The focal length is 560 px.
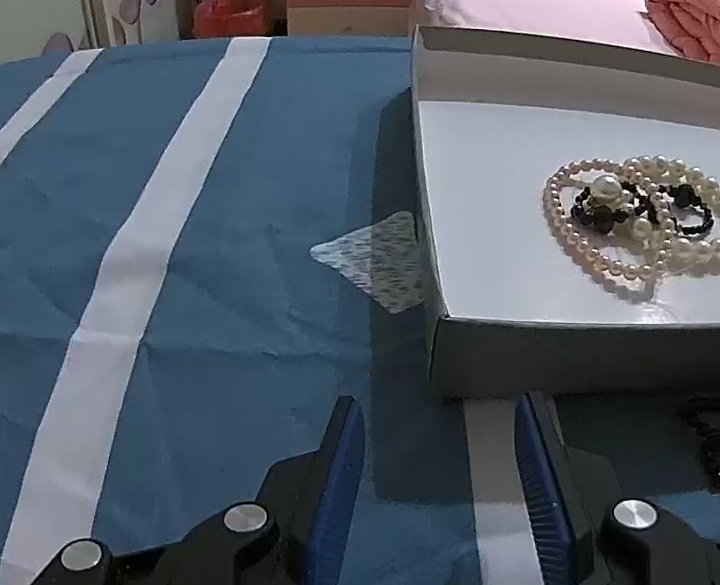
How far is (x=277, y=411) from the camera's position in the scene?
155 mm

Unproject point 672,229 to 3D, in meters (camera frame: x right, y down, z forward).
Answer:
(0.117, -0.023, 0.187)

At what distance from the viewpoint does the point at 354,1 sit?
5.581ft

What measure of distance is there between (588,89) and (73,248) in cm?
26.9

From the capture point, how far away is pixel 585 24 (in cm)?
119.3

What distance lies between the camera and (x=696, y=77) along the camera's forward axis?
10.64 inches

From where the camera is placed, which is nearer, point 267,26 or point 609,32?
point 609,32

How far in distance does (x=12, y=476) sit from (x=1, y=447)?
0.038 ft

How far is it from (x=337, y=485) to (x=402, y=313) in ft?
0.31

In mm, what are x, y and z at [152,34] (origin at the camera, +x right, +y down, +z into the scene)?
(-713, -835, 1629)

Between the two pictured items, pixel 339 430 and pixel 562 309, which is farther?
pixel 562 309

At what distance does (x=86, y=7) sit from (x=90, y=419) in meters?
1.45

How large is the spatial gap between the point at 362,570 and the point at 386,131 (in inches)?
7.81

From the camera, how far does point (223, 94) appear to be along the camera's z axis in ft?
0.95

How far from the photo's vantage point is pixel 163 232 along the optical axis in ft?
0.69

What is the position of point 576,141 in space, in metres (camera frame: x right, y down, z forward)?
(0.105, -0.074, 0.252)

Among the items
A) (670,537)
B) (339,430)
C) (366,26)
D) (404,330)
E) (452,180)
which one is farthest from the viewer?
(366,26)

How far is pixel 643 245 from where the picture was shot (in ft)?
0.65

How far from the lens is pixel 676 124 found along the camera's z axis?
0.892 feet

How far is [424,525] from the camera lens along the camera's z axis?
13.2 centimetres

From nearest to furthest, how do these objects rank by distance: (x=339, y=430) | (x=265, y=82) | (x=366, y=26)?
(x=339, y=430) < (x=265, y=82) < (x=366, y=26)

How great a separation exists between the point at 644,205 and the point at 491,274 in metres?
0.07

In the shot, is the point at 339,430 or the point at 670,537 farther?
the point at 339,430
